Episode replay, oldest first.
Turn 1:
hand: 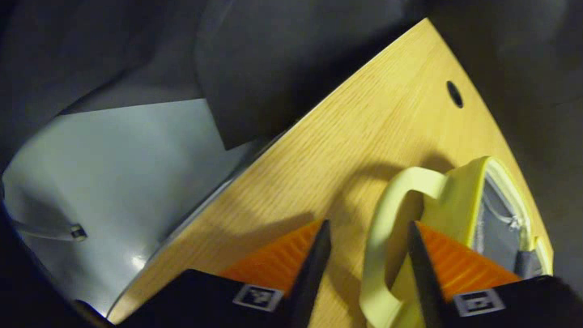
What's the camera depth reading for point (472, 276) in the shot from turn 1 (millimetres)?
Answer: 76 millimeters
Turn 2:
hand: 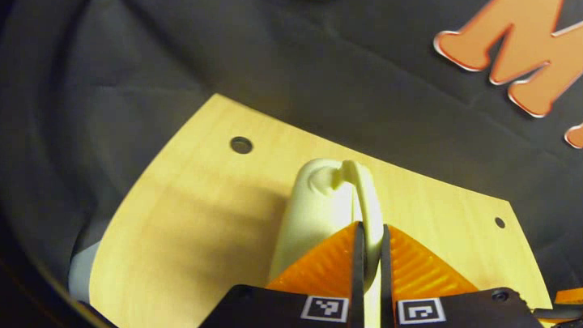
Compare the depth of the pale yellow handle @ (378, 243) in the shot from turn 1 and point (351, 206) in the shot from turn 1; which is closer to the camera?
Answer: the pale yellow handle @ (378, 243) in the shot from turn 1
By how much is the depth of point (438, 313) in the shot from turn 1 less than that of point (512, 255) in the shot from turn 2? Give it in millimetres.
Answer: 522 millimeters
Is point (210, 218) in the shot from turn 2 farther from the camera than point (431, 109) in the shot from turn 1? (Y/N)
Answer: Y
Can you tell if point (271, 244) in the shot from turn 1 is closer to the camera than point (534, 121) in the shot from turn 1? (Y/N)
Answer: Y
